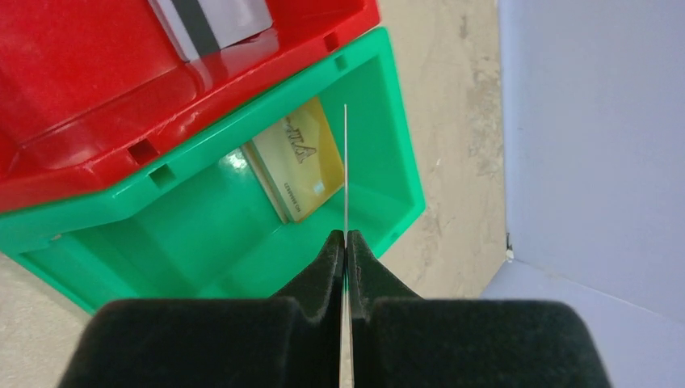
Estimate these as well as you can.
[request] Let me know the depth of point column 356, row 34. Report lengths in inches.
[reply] 6 in.
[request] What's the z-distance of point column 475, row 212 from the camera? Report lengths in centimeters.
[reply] 47 cm.
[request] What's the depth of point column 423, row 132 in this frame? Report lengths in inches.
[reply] 14 in.
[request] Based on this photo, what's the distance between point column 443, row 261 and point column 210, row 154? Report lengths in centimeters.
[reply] 37 cm.
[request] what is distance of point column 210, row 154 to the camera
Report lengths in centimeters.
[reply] 13 cm.
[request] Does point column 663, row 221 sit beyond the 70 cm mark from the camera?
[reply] No.
